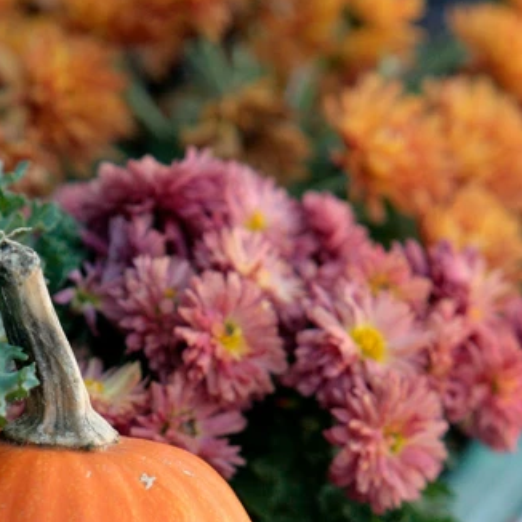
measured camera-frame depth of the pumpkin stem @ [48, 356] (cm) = 64.2
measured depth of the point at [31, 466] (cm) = 63.6
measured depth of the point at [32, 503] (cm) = 62.8
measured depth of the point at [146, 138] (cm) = 94.6
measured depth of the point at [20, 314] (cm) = 63.8
